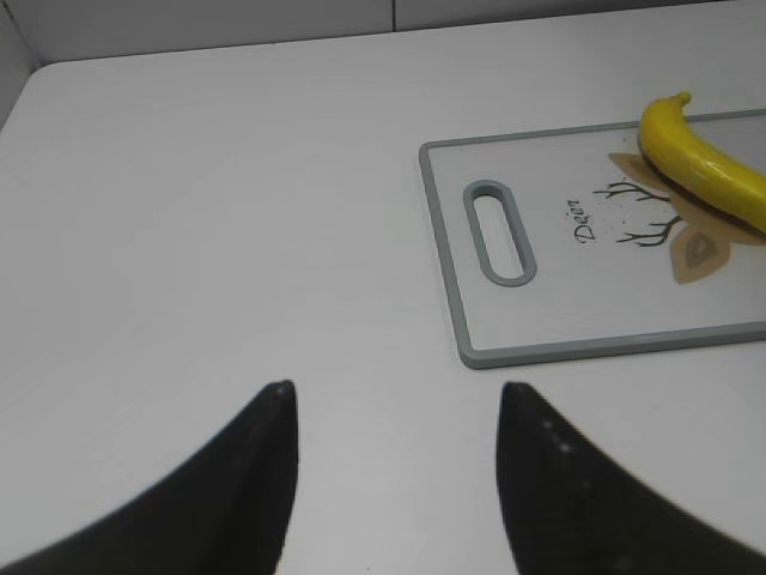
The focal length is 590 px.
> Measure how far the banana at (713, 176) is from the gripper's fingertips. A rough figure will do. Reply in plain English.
The fingertips are 16 in from the banana at (713, 176).
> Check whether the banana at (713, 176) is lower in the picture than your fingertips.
No.
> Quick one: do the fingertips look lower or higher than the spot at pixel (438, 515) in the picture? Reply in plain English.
The fingertips are higher in the picture.
